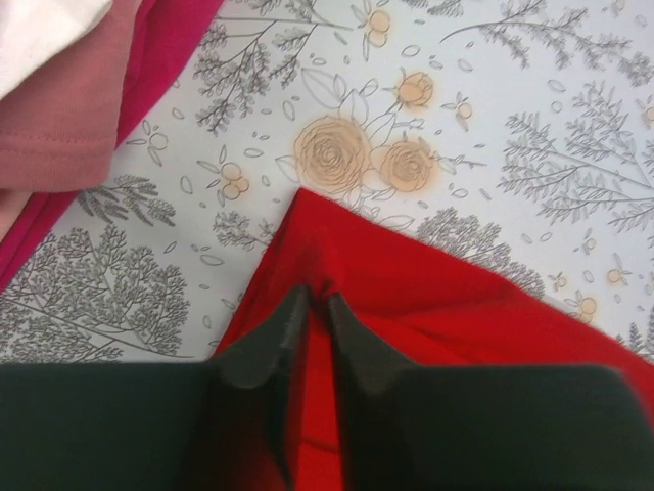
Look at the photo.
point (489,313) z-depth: 22.3 cm.
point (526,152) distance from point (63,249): 24.6 cm.
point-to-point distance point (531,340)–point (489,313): 3.3 cm.
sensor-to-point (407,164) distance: 21.2 cm.
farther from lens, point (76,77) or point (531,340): Point (531,340).
